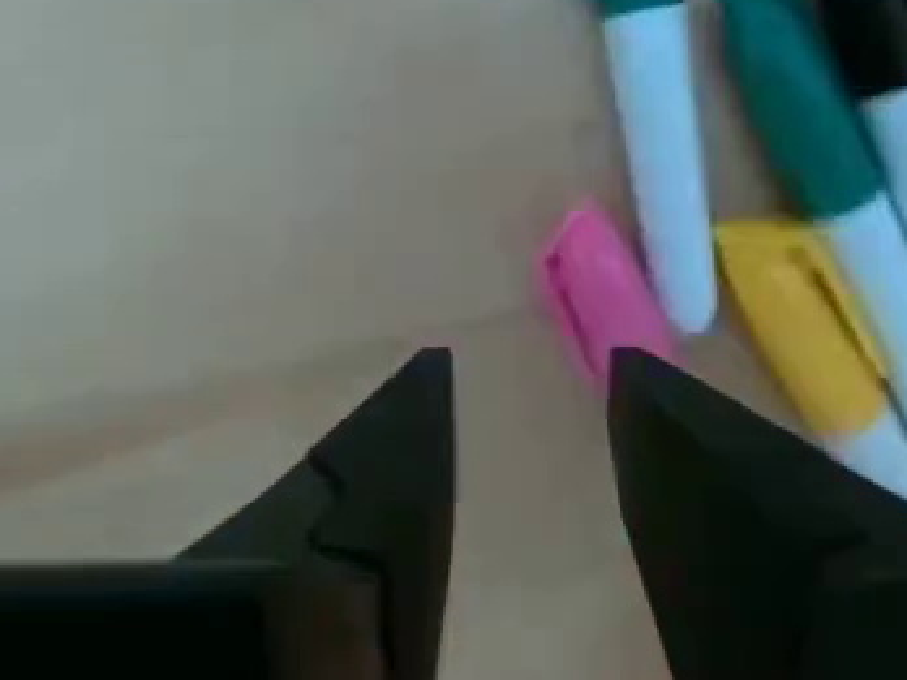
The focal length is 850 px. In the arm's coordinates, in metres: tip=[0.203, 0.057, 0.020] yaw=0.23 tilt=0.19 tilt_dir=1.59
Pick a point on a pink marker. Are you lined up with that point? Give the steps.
Pink marker: pixel (590, 290)
Going straight down, the gripper lands at: (494, 302)
Error right in the picture ≈ 0.016 m
Error up in the picture ≈ 0.003 m
Picture right, in the arm's axes = (cos(yaw), sin(yaw)) = (cos(0.23), sin(0.23)) = (0.974, 0.228)
Picture up, in the arm's axes = (-sin(yaw), cos(yaw)) = (-0.228, 0.974)
Move = error right * picture right + error up * picture up = 0.016 * (0.974, 0.228) + 0.003 * (-0.228, 0.974) = (0.015, 0.007) m
Target = tip + move = (0.203, 0.057) + (0.015, 0.007) = (0.218, 0.064) m
Distance to move = sqrt(0.015^2 + 0.007^2) = 0.017 m
Lined up (within 0.02 m)? 0.017 < 0.02, so yes
